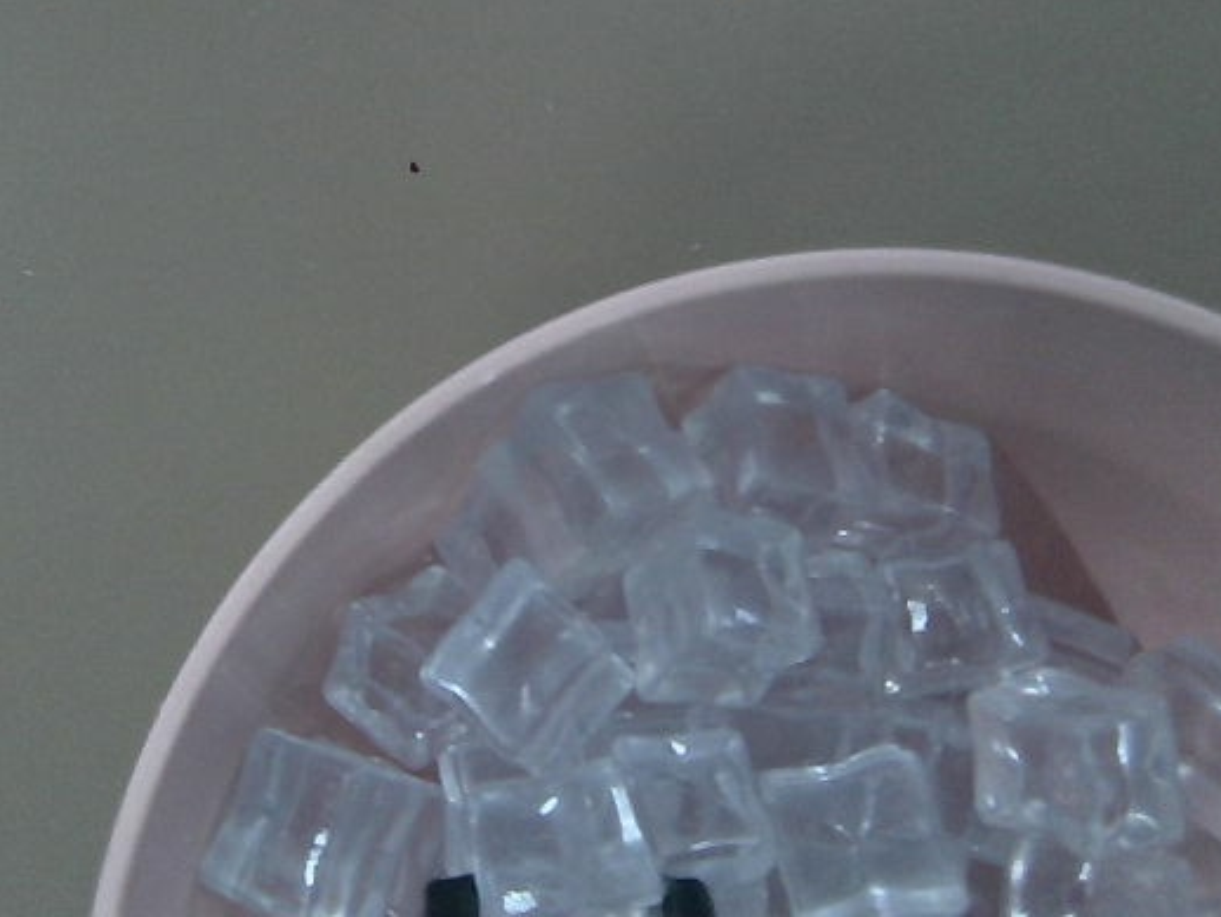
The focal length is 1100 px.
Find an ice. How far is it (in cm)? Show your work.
Location: (1071, 750)
Edges: (973, 770), (1175, 755)
Apparent size = sqrt((1175 - 973)^2 + (770 - 755)^2) = 203 px
True size: about 3.0 cm
Distance = focal length * true size / apparent size = 1100 * 3.0 / 203 = 16.3 cm
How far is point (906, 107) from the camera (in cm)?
24.2
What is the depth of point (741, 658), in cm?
16.1
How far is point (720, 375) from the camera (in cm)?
16.8
